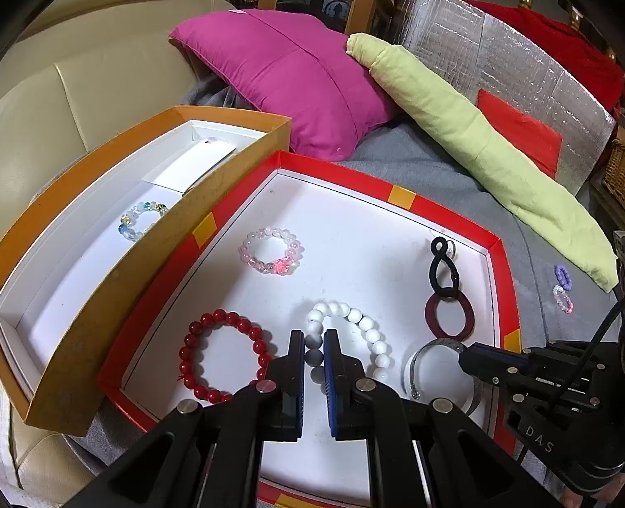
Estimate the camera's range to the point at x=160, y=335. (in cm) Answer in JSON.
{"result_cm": 14.1}
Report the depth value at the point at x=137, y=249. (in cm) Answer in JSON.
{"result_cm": 12.1}
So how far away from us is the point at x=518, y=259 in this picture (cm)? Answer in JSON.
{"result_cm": 27.0}
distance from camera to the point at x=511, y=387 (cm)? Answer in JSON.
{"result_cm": 9.4}
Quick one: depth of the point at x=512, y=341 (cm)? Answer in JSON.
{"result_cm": 14.6}
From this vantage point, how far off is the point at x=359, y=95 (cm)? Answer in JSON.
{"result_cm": 34.2}
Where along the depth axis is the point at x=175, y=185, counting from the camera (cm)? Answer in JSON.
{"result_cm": 23.6}
